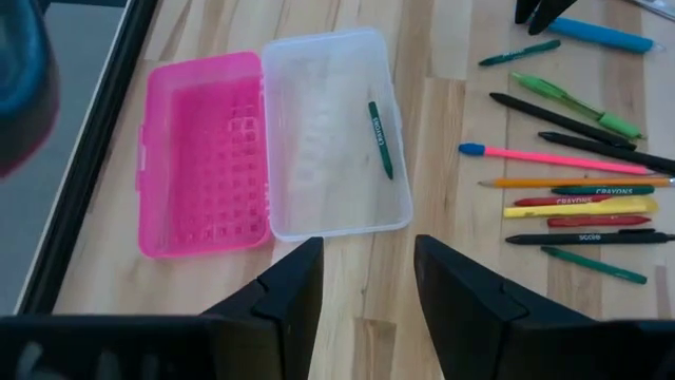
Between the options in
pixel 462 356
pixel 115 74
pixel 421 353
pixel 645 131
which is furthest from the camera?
pixel 115 74

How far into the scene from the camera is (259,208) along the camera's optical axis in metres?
0.359

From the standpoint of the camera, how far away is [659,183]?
318 mm

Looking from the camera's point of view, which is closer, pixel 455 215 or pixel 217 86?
pixel 455 215

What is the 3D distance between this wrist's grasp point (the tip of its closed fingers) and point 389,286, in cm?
23.2

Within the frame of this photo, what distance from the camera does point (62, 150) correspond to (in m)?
0.402

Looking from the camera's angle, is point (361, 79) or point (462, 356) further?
point (361, 79)

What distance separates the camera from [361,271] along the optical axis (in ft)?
1.097

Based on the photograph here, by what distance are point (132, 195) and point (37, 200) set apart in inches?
4.42

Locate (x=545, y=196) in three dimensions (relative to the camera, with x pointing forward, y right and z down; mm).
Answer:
(331, 201, 3)

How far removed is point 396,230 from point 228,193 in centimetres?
18.2

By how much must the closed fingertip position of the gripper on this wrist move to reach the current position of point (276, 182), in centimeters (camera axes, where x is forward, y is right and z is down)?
(23.0, -7.2, -3.0)

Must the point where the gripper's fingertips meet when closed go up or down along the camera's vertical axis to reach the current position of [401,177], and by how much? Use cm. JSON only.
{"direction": "up", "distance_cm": 3.5}

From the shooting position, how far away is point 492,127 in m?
0.356

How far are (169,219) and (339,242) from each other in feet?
0.605

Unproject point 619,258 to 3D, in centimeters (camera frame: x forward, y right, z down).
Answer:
(31.0, 25.7, 5.9)

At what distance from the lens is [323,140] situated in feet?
1.215

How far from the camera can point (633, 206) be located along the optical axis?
0.311m

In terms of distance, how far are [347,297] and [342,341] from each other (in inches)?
1.59

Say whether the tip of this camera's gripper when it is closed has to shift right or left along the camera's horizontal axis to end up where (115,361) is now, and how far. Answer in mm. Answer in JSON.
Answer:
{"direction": "left", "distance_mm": 34}

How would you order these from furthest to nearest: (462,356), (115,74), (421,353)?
(115,74)
(421,353)
(462,356)

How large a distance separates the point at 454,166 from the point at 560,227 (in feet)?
0.375

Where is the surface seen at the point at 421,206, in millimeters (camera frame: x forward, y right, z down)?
(343, 82, 13)

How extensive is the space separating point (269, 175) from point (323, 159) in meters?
0.066

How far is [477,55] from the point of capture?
37.8cm

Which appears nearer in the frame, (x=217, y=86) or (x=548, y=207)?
(x=548, y=207)

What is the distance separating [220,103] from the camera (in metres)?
0.398
